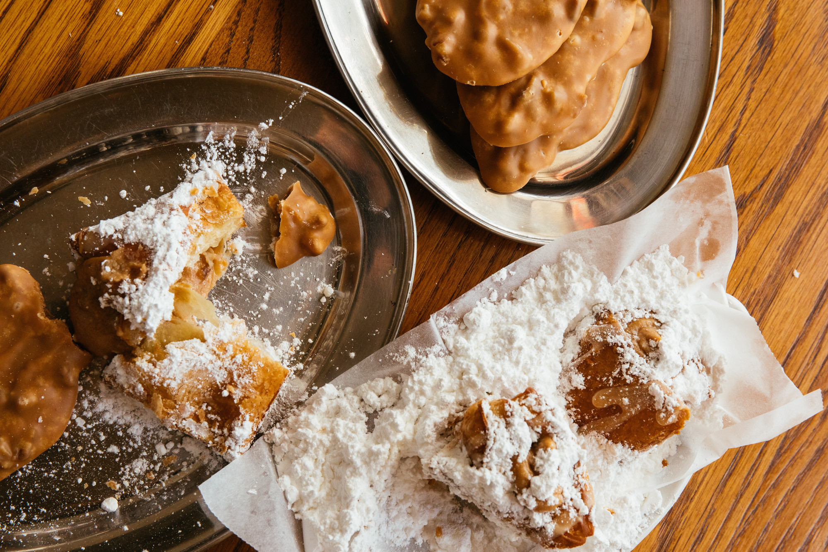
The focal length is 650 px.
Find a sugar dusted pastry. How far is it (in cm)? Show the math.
Pixel: (174, 314)
Edge pixels: (139, 207), (228, 458)
Size in the image = sqrt((228 - 139)^2 + (458 - 207)^2) = 266 px
Physical size ≈ 10.5 cm
Depth = focal length * physical size / size in the image = 650 * 10.5 / 266 = 25.7 cm
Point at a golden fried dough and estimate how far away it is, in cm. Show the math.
Pixel: (201, 374)
Edge pixels: (145, 340), (264, 413)
Size in the image = sqrt((264 - 145)^2 + (413 - 340)^2) = 140 px
Physical size ≈ 5.6 cm
Depth = focal length * physical size / size in the image = 650 * 5.6 / 140 = 26.0 cm
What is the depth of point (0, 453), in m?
0.244
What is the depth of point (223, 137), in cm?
27.8
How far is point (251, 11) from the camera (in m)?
0.285
